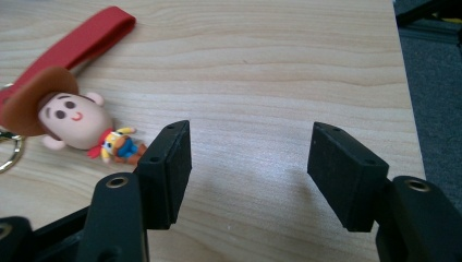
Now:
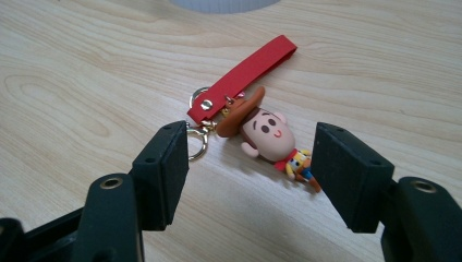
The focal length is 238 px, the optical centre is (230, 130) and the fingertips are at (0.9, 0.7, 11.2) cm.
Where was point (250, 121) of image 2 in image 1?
[42, 109]
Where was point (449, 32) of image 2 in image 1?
out of view
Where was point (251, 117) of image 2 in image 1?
[44, 104]
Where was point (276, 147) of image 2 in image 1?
[78, 133]
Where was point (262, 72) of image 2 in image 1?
[86, 50]
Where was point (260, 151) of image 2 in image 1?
[66, 141]
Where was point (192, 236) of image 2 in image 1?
out of view
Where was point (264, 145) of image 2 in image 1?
[65, 134]
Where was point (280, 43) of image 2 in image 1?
[110, 14]
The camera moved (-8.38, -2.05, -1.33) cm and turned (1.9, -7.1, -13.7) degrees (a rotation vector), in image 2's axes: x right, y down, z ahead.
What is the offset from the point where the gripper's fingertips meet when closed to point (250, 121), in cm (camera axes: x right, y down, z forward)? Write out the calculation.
In image 1: (42, 109)
Lens distortion: small
With the camera's turn undone = (42, 109) rotated by (-1.9, 7.1, 13.7) degrees = (95, 81)
Disparity in x = 95 - 250 = -155 px
Pixels from centre = 95 - 230 = -135 px
Depth = (focal length * move right - pixels from centre * move ahead) / disparity = (238 * (-8.38) - (-135) * (-1.33)) / (-155) = (-1994.44 - 179.55) / (-155) = -2173.99 / (-155) = 14.0 cm
Right of the camera = (x - centre x) * depth / focal length = (250 - 230) * 14.0 / 238 = 1.2 cm
Down from the camera = (y - centre y) * depth / focal length = (121 - 130) * 14.0 / 238 = -0.5 cm
From the fingertips = (right, down, depth) - fingertips = (1.2, -0.5, 14.0) - (0.9, 0.7, 11.2) = (0.3, -1.2, 2.8) cm
Between the fingers? no
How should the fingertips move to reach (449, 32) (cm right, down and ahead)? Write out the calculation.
In image 1: out of view, so can't triangulate
Estimated depth ≈ 21.1 cm
Right of the camera ≈ 19.6 cm
Down from the camera ≈ -8.8 cm
From the fingertips = (right, down, depth) - fingertips = (19.6, -8.8, 21.1) - (0.9, 0.7, 11.2) = (18.7, -9.5, 9.9) cm
Between the fingers? no
